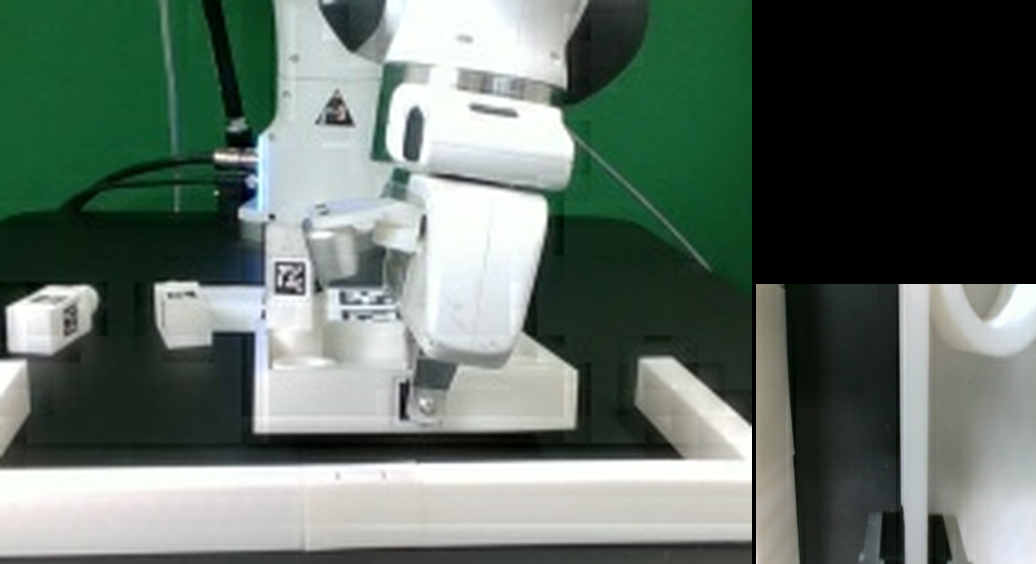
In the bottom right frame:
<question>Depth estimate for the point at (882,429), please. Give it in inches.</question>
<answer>4.2 inches.</answer>
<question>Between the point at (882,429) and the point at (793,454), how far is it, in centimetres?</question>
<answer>5.2 centimetres.</answer>
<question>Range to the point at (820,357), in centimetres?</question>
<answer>10.6 centimetres.</answer>
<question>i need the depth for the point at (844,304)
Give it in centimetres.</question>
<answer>10.1 centimetres.</answer>
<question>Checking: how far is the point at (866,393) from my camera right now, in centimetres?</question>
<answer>10.5 centimetres.</answer>
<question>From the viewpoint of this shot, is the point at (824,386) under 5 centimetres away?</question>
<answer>No.</answer>
